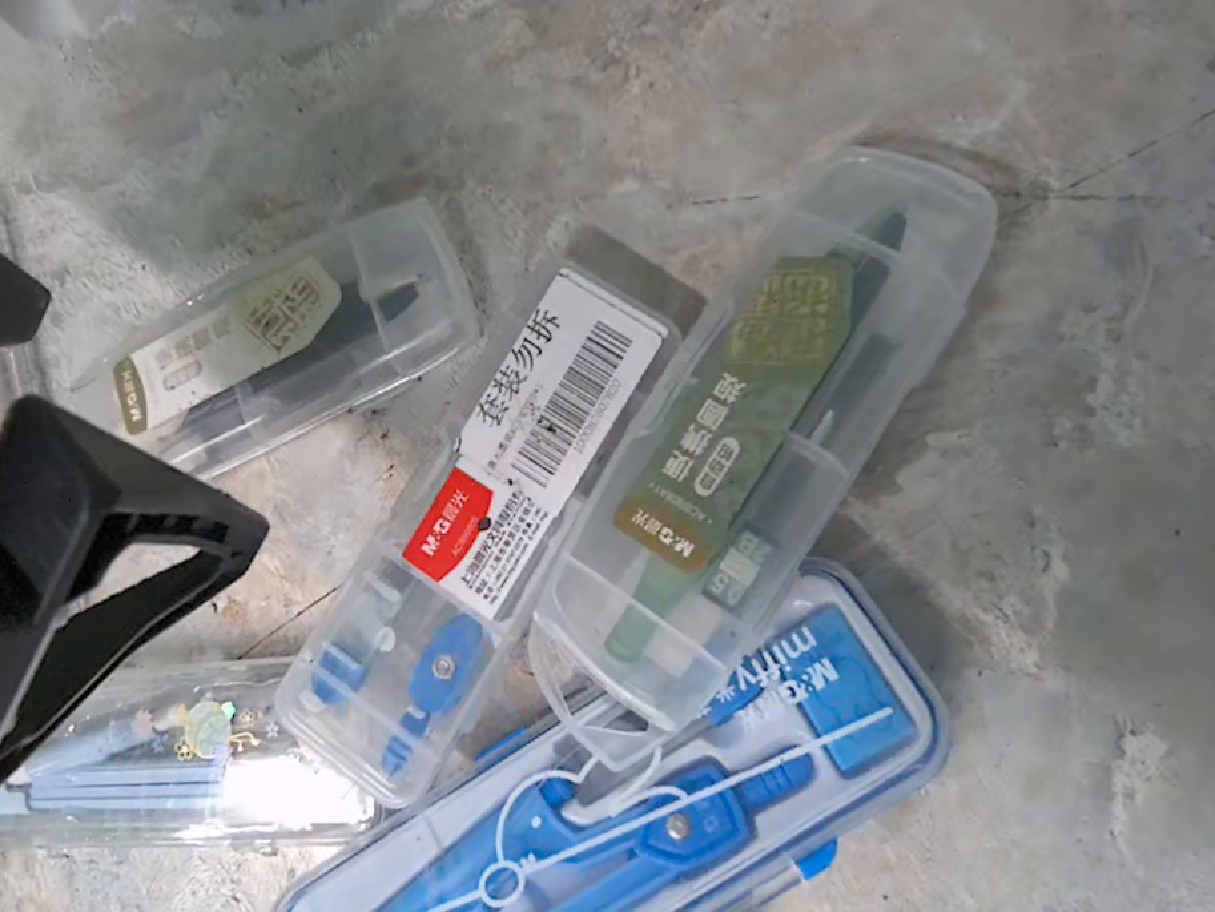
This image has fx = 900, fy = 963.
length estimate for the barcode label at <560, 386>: 8 cm.
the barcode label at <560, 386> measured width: 3 cm.
